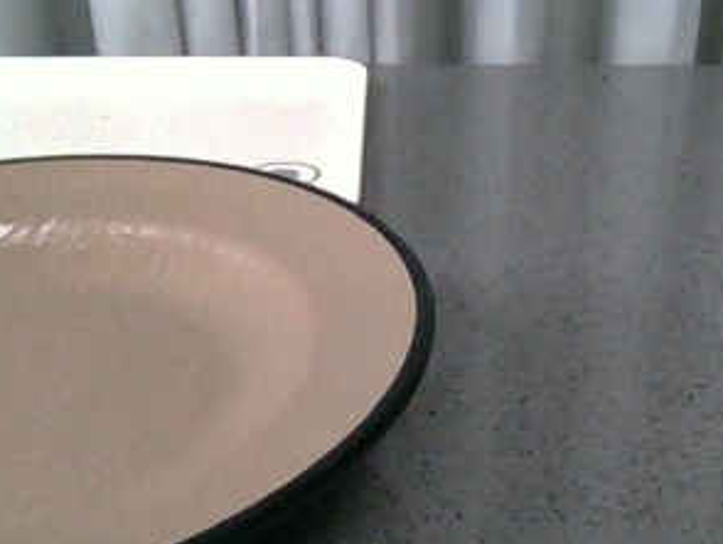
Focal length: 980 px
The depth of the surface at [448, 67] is 64.7 centimeters.
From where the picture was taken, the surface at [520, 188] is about 45.7 centimeters away.
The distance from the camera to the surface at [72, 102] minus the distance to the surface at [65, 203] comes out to 23.6 centimeters.
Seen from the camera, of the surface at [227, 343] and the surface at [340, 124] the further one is the surface at [340, 124].
